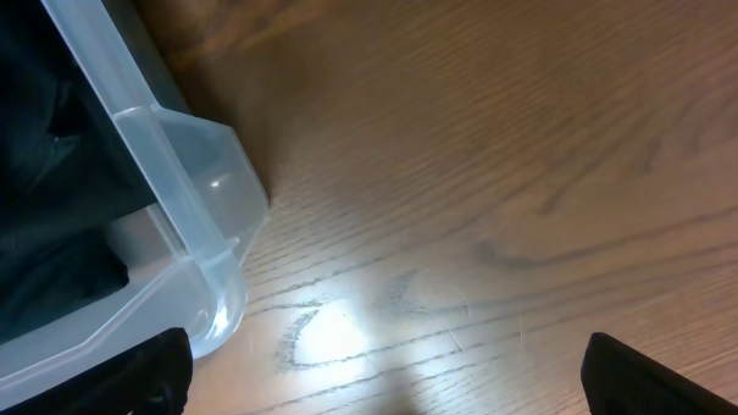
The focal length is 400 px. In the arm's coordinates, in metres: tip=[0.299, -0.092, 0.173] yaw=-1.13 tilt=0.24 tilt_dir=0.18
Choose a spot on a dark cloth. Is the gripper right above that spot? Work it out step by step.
Dark cloth: pixel (71, 178)
Where the gripper would land: (371, 215)
Offset right in the image: about -0.151 m
Offset up in the image: about 0.031 m
Image right, in the arm's axes = (cos(yaw), sin(yaw)) = (cos(-1.13), sin(-1.13)) = (0.427, -0.904)
Image up, in the arm's axes = (-sin(yaw), cos(yaw)) = (0.904, 0.427)
Move = offset right * image right + offset up * image up = -0.151 * (0.427, -0.904) + 0.031 * (0.904, 0.427) = (-0.036, 0.150) m
New position = tip + move = (0.299, -0.092) + (-0.036, 0.150) = (0.263, 0.058) m
Distance to move = sqrt((-0.036)^2 + 0.150^2) = 0.154 m
Lined up (within 0.02 m)? 0.154 >= 0.02, so no
